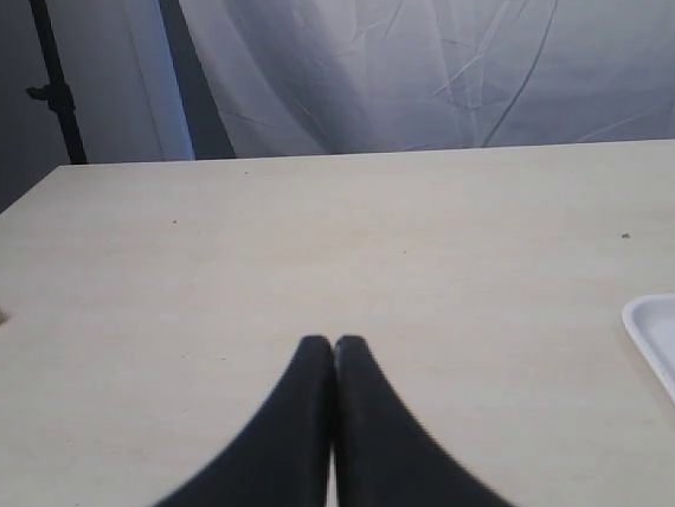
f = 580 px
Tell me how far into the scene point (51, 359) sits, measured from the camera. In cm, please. 41.2 cm.
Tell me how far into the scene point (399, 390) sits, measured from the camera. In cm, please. 36.4 cm.
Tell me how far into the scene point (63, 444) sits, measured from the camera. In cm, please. 34.8 cm.
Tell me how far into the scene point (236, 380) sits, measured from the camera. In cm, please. 38.0 cm.
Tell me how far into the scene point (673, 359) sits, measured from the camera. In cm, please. 36.8 cm.
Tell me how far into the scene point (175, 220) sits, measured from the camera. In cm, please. 57.3 cm.
